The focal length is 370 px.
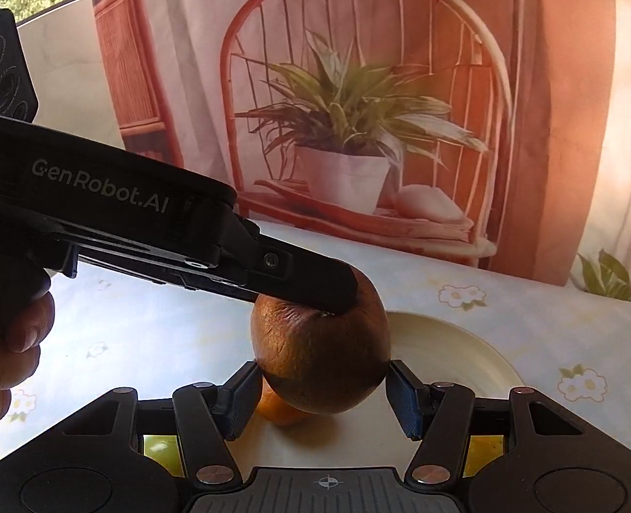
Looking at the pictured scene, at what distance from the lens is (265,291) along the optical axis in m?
0.111

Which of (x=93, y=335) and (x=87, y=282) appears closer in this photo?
(x=93, y=335)

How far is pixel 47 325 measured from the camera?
107mm

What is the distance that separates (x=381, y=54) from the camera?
366 millimetres

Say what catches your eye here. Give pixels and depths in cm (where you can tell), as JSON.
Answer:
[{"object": "backdrop", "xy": [356, 134], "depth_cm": 44.2}, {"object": "orange fruit", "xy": [282, 410]}, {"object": "yellow fruit", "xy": [486, 454]}, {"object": "green fruit", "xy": [162, 451], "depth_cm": 15.7}, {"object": "plate", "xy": [459, 351], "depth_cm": 23.5}]

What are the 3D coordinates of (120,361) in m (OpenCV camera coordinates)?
(-0.175, 0.091, 0.285)

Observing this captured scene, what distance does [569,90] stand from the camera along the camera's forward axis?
28.6 cm

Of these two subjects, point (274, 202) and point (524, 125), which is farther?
point (274, 202)

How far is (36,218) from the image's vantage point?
2.60 inches

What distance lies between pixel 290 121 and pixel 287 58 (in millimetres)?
91

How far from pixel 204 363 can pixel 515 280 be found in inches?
11.85

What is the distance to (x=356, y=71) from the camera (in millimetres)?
394

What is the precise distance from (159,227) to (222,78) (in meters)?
0.503

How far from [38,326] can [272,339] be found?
8.5cm

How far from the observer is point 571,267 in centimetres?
39.3

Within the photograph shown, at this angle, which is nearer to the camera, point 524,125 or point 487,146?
point 524,125

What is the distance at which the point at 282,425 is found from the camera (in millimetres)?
219

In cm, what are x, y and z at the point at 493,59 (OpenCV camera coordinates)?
(18.2, -20.8, 31.0)
